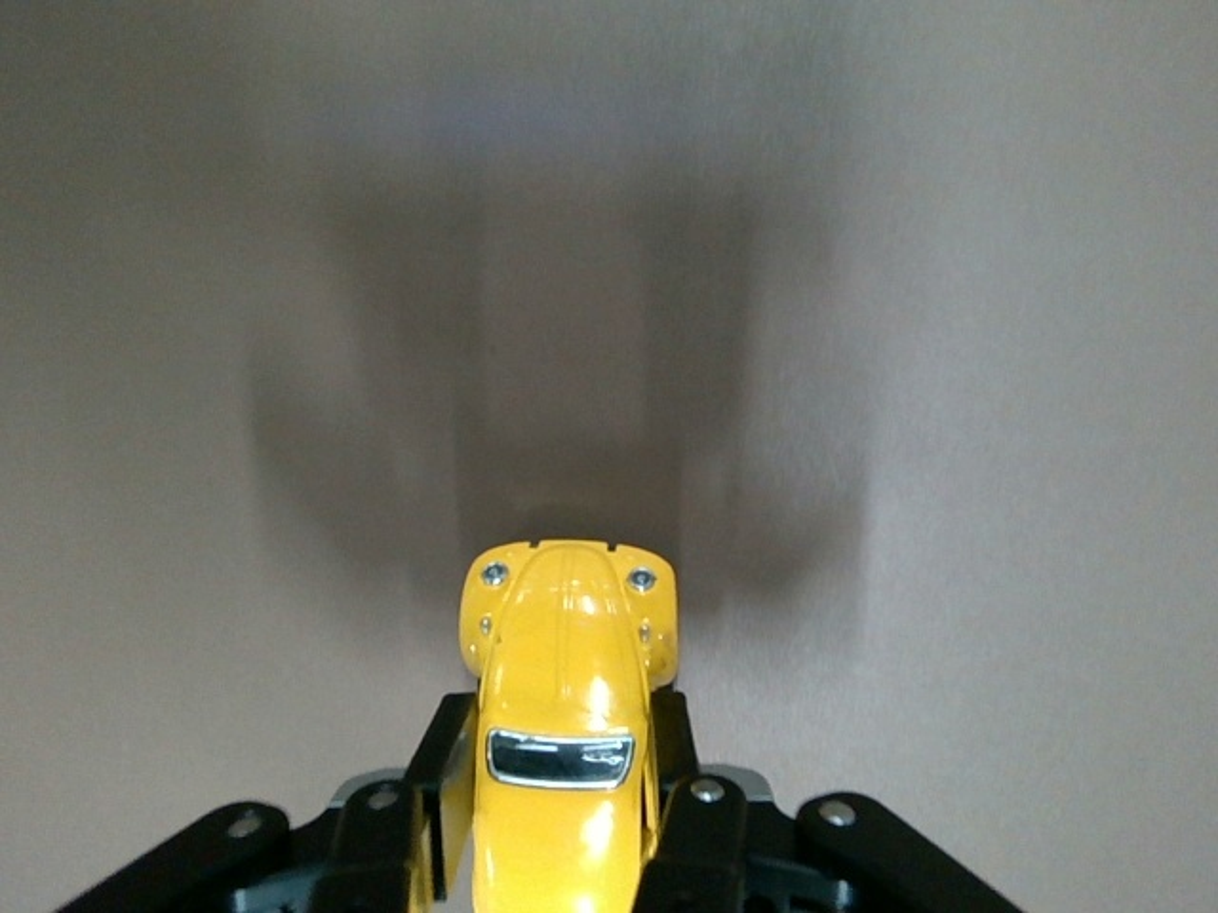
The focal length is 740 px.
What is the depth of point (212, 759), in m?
0.190
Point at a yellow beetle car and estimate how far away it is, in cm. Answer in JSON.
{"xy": [568, 619], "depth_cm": 14.5}
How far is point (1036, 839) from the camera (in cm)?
17.0
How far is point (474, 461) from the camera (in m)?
0.169
